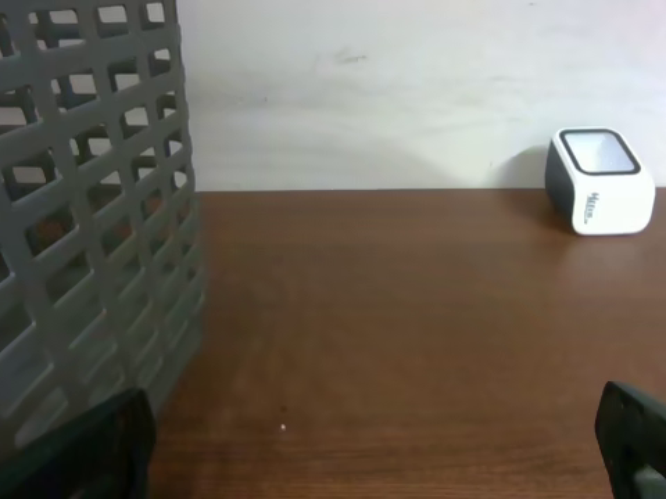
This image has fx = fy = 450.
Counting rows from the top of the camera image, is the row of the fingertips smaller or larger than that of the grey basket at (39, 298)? larger
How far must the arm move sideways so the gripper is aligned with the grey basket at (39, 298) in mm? left by 127
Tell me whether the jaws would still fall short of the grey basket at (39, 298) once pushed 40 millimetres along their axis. yes
